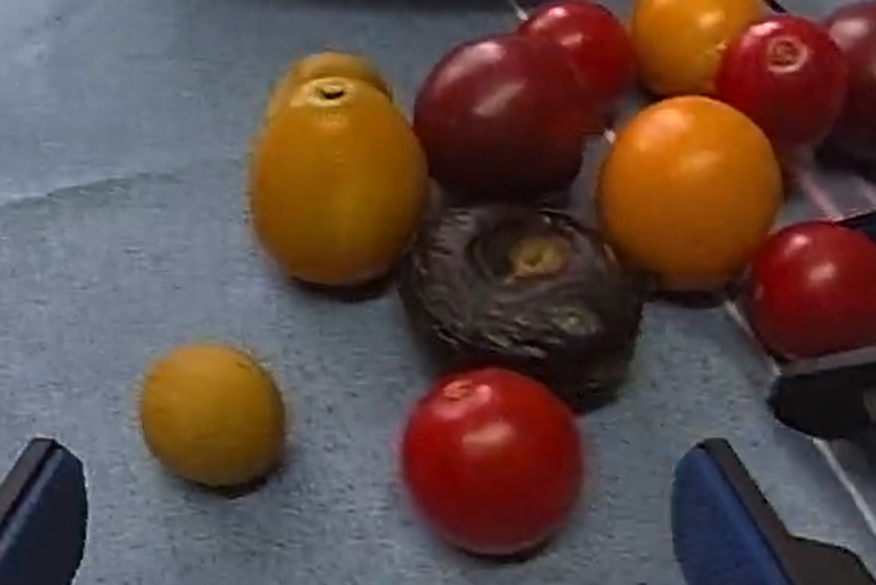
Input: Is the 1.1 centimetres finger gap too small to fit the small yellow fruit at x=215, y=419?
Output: yes
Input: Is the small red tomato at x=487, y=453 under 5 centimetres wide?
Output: yes
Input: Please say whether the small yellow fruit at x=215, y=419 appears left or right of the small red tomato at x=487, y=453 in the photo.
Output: left
